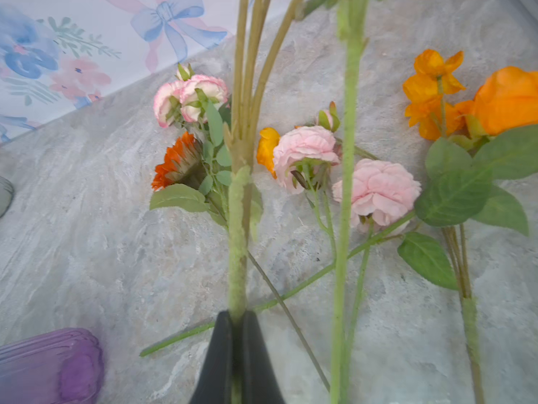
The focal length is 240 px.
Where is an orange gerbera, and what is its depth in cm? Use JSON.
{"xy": [181, 160], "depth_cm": 31.7}
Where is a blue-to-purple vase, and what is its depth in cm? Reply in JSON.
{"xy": [45, 370], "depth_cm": 29.0}
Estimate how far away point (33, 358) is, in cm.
27.8
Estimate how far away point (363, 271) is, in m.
0.25
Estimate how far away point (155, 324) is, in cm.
31.5
